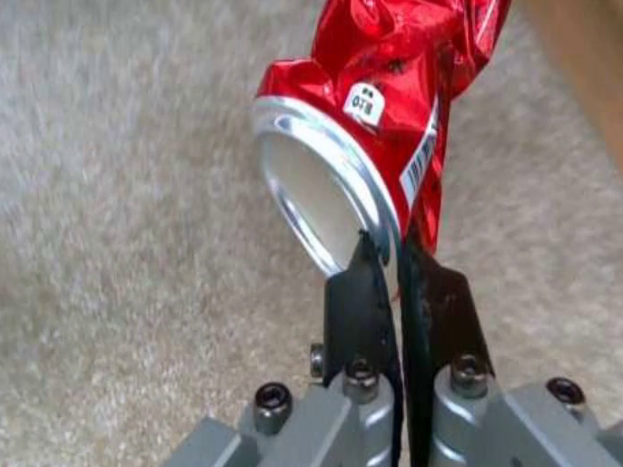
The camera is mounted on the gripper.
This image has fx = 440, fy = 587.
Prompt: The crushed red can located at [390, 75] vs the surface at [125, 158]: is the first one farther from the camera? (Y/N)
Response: N

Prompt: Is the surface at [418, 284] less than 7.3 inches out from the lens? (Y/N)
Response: Y

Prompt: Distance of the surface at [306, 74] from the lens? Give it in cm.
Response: Approx. 14.1 centimetres

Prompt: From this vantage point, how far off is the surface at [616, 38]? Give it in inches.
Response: Approx. 10.5 inches

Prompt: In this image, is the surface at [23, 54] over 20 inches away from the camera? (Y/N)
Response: N

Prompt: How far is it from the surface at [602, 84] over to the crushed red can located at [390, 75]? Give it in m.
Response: Approx. 0.220 metres

